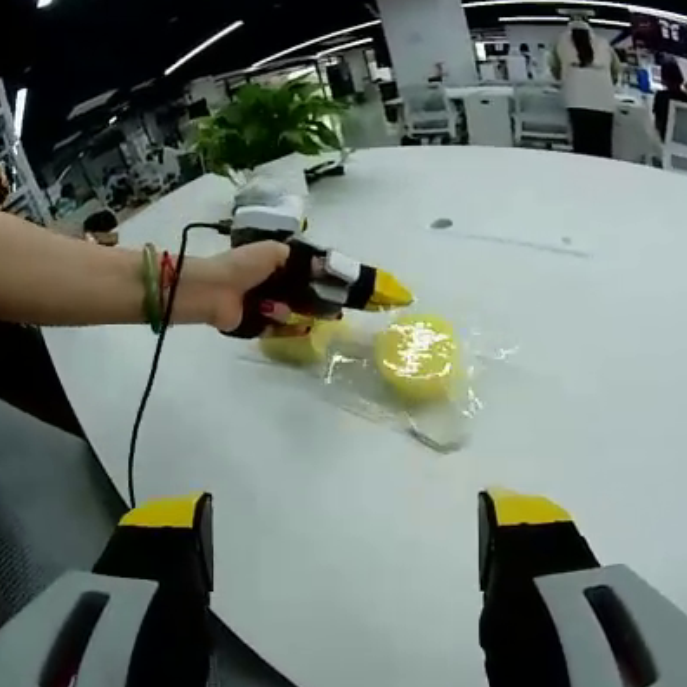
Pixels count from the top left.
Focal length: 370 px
If this photo were flipped horizontally, which side of the potted plant at (x=269, y=124) would the round yellow silicone block at (x=417, y=349) appear on, right or left?

left

With x counting up from the image's left edge, would assigning the potted plant at (x=269, y=124)'s x to the round yellow silicone block at (x=417, y=349) by mistake give an x that is too large or too small?

too small

